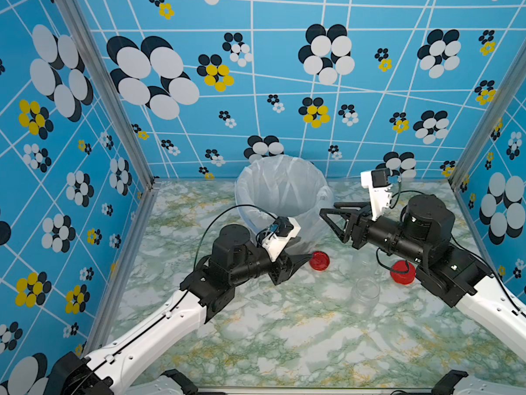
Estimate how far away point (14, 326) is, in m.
0.659
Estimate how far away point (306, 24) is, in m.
0.851
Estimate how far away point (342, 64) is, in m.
0.925
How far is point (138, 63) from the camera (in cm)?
92.3
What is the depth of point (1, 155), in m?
0.622
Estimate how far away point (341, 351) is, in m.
0.839
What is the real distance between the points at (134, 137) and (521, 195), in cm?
122.9
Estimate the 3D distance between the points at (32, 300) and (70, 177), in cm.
30.6
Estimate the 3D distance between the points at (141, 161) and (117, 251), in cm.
33.6
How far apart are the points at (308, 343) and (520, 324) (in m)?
0.523
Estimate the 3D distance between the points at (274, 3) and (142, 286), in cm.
86.3
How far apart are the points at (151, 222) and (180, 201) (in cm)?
12.7
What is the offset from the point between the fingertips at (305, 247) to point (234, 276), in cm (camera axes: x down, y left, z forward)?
4.2, 14.6, -11.0
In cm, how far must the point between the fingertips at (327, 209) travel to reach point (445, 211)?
22.9
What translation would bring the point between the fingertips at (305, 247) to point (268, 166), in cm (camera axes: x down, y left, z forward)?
-20.9, 9.3, 18.0
